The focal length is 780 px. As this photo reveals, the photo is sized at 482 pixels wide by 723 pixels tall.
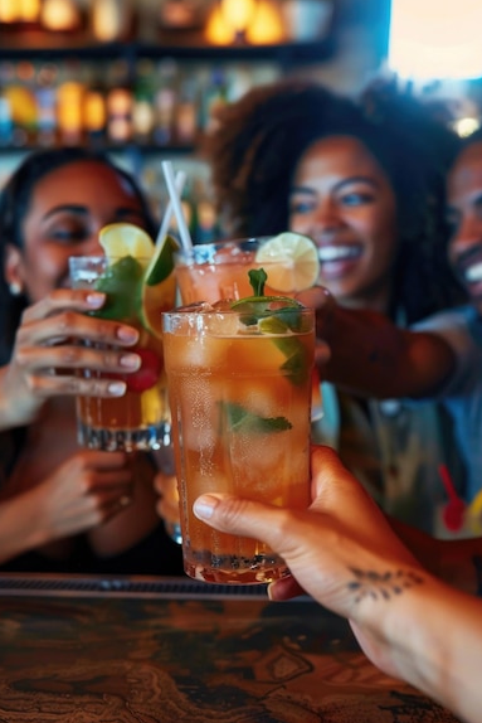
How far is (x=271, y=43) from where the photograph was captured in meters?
4.05

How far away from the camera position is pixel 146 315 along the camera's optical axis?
124 cm

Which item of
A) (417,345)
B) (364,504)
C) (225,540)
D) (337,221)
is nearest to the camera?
(364,504)

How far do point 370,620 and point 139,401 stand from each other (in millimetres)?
733

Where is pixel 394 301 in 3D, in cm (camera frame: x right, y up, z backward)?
(48, 19, -243)

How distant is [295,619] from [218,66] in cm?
372

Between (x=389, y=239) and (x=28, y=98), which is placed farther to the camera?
(x=28, y=98)

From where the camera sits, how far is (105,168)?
2042mm

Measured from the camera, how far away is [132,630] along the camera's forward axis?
43.5 inches

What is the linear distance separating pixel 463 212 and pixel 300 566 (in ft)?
6.15

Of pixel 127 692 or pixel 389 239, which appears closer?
pixel 127 692

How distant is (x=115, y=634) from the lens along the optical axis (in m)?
1.09

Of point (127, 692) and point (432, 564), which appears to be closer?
point (127, 692)

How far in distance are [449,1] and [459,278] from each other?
2355mm

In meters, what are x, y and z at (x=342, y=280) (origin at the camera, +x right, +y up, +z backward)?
(0.30, 0.24, -2.32)

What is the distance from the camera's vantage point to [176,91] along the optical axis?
14.2ft

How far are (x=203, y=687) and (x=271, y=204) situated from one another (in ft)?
5.88

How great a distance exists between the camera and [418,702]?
92 cm

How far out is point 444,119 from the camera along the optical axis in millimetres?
2548

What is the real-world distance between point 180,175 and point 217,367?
0.45 meters

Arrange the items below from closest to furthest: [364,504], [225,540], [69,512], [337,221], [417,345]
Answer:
[364,504]
[225,540]
[69,512]
[417,345]
[337,221]

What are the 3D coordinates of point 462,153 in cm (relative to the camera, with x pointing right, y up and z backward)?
(67, 63, -238)

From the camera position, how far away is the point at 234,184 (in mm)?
2544
